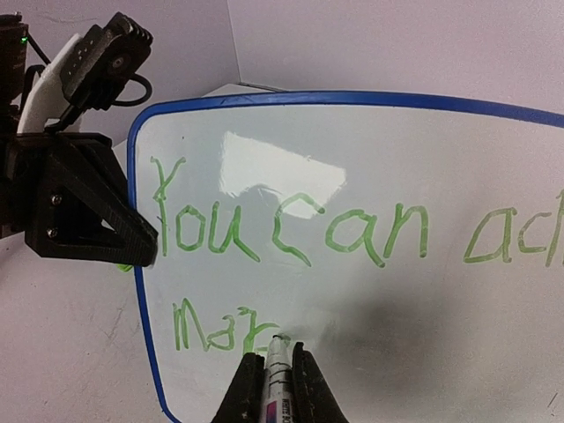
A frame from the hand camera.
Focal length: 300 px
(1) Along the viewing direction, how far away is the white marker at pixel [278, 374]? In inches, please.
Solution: 3.1
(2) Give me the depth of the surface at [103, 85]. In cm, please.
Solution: 14.0
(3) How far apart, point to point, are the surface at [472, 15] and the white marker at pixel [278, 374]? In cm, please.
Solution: 50.8
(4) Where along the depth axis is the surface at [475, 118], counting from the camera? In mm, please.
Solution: 97
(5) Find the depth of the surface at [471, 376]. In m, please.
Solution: 0.111
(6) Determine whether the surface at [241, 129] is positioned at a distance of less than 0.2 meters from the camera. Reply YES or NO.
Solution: YES.
